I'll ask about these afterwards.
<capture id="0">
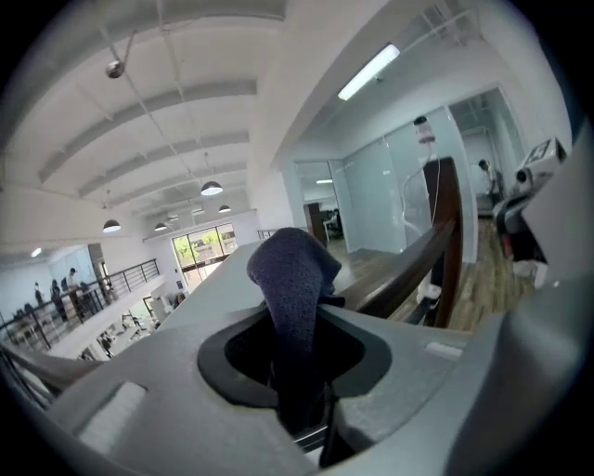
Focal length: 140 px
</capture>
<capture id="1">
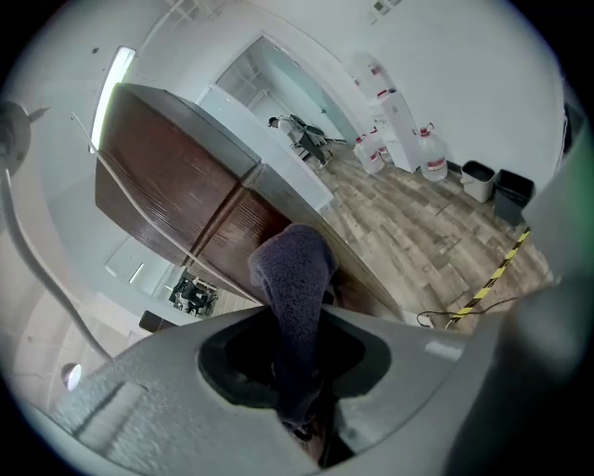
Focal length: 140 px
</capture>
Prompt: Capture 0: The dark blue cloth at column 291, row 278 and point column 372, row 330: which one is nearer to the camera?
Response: point column 372, row 330

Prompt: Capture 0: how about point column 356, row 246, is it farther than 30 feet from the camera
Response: no

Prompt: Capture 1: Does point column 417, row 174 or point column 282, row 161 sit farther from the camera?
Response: point column 282, row 161

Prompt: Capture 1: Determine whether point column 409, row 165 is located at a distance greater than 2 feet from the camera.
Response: yes

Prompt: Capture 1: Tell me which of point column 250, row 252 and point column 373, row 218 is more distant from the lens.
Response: point column 373, row 218

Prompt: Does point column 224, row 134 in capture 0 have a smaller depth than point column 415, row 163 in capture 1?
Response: no

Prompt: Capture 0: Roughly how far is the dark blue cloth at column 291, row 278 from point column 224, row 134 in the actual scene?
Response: 13.6 feet

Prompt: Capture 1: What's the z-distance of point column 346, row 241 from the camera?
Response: 4.8 feet

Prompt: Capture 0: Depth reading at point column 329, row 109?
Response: 7.8 feet

